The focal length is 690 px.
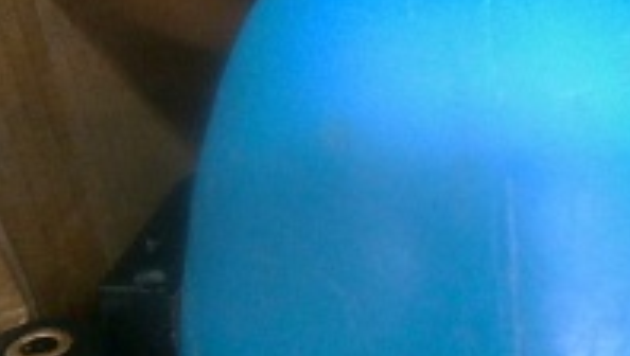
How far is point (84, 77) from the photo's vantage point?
98mm

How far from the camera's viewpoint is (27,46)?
0.085 m

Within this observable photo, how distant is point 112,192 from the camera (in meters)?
0.091

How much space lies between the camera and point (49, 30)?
3.55 inches

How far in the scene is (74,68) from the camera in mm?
96

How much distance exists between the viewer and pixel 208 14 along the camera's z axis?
0.513 feet

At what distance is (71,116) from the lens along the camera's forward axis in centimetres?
9.4

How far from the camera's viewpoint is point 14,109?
8.1 cm

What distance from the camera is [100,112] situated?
0.101 meters
